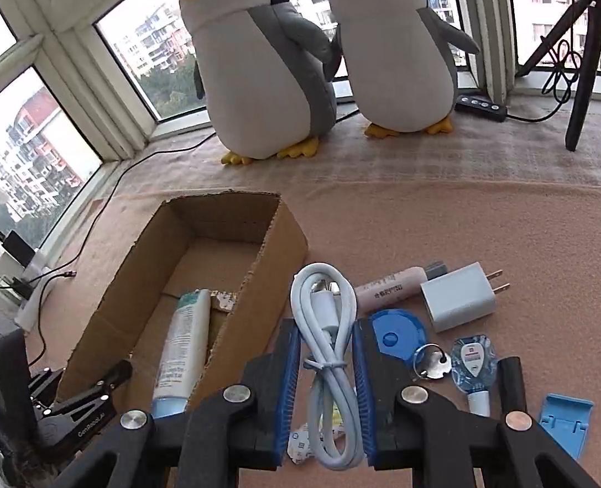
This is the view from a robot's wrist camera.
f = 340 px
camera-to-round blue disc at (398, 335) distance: 22 cm
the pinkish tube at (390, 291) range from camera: 24 cm
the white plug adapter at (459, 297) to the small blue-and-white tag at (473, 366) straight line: 5 cm
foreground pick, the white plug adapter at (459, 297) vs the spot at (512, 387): The spot at (512, 387)
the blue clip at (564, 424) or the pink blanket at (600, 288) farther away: The pink blanket
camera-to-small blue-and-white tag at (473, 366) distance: 18 cm
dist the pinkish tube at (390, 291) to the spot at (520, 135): 24 cm
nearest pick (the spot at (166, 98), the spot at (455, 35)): The spot at (455, 35)
